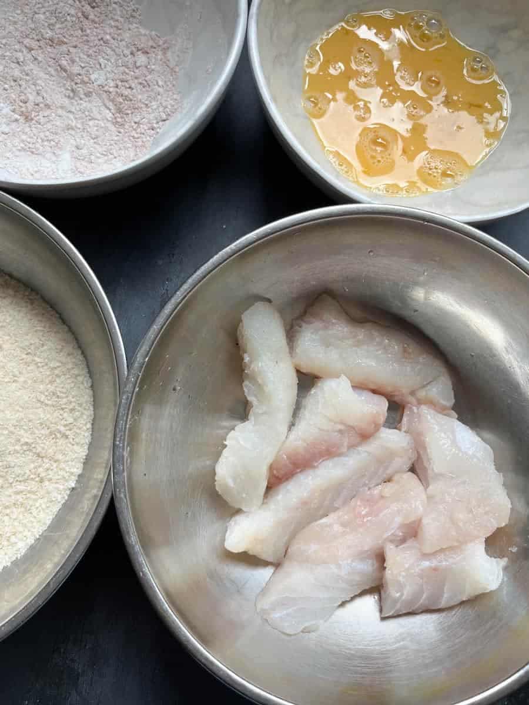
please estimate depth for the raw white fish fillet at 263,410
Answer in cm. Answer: 49.9 centimetres.
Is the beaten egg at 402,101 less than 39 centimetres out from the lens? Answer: No.
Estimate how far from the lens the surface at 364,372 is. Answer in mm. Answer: 506 millimetres.
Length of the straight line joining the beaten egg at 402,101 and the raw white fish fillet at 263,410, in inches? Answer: 6.8 inches.
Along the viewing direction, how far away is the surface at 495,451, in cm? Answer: 51.4 centimetres.
